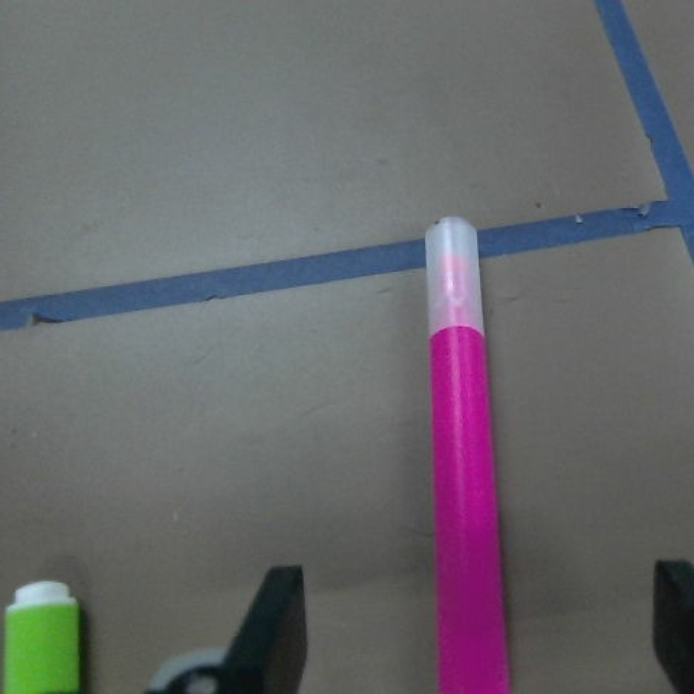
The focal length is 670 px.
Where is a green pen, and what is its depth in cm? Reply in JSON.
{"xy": [42, 618], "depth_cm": 15.7}
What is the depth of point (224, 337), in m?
0.20
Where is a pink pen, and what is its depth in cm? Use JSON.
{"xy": [470, 592], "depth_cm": 15.7}
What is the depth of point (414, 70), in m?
0.24
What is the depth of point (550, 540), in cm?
17.2
